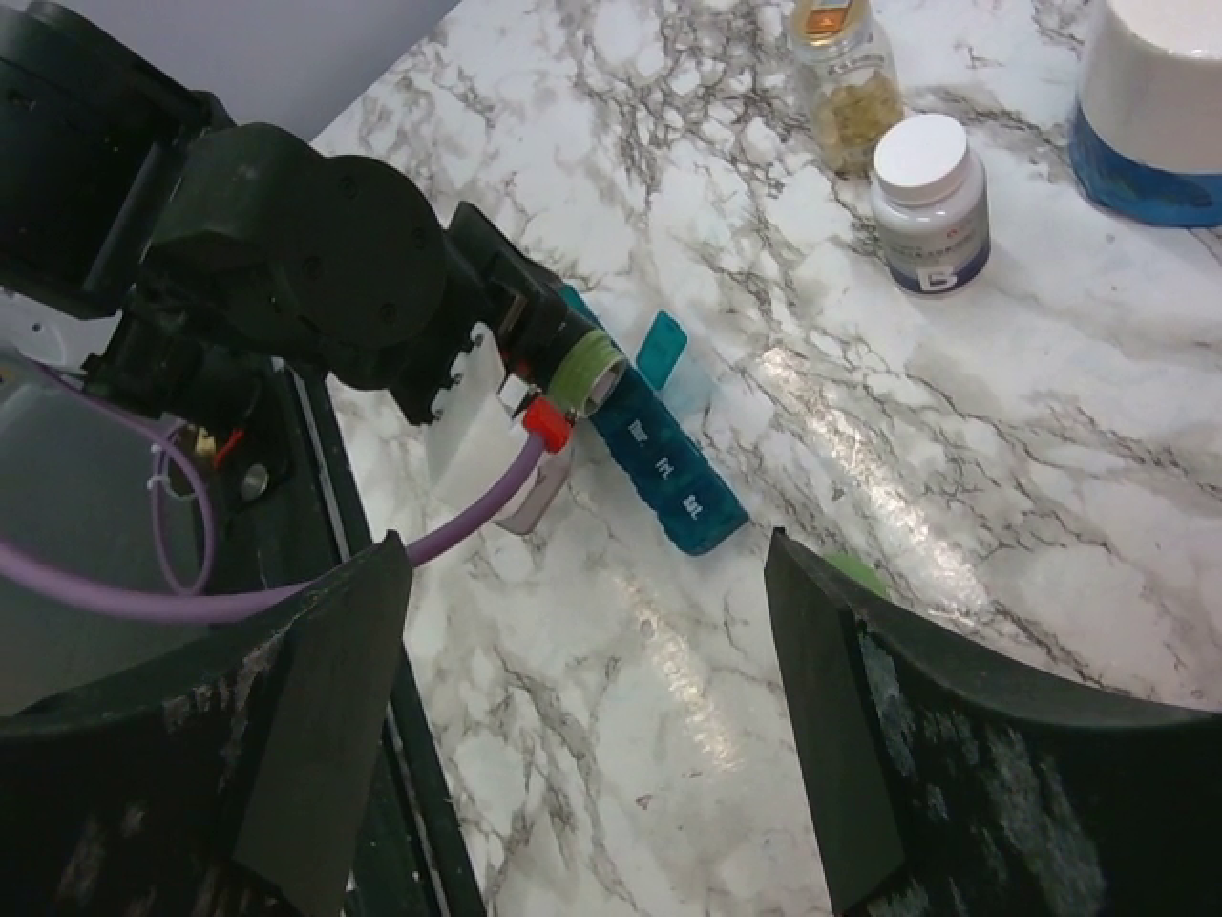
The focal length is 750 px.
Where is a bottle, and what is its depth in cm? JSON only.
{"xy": [927, 191], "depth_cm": 32.2}
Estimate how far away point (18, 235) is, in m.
0.231
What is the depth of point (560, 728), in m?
0.409
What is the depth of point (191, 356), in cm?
55.8
